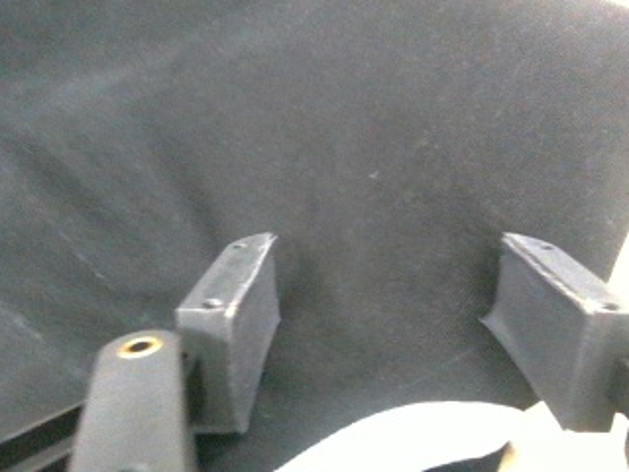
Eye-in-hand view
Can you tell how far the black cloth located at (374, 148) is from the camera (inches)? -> Roughly 5.3 in.
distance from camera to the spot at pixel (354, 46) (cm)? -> Roughly 15.6 cm.
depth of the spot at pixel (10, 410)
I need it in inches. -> Roughly 4.4 in.
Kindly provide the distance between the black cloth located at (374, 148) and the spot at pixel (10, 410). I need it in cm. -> Roughly 12.0 cm.
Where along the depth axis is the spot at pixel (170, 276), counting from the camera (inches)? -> Roughly 5.1 in.
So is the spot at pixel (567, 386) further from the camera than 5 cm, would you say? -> Yep.
